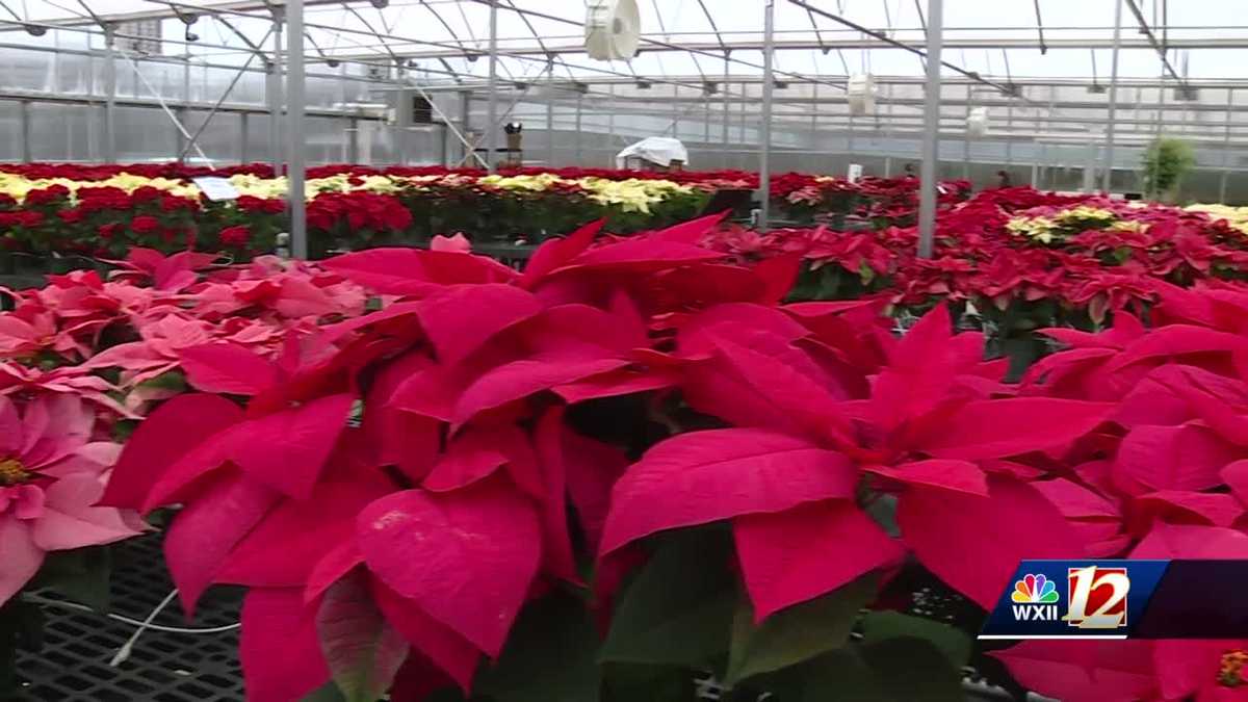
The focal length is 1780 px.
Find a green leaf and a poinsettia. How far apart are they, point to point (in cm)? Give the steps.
Green leaf: at (795, 631), depth: about 99.1 cm
Poinsettia: at (850, 453), depth: about 105.0 cm
Gap in the image plane: about 10.3 cm
Depth gap = 105.0 - 99.1 = 5.9 cm
Straight-line distance = sqrt(gap in the image plane^2 + depth gap^2) = sqrt(10.3^2 + 5.9^2) = 11.9 cm
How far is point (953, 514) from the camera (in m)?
1.024
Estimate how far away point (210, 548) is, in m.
1.102
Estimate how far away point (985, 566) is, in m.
1.005
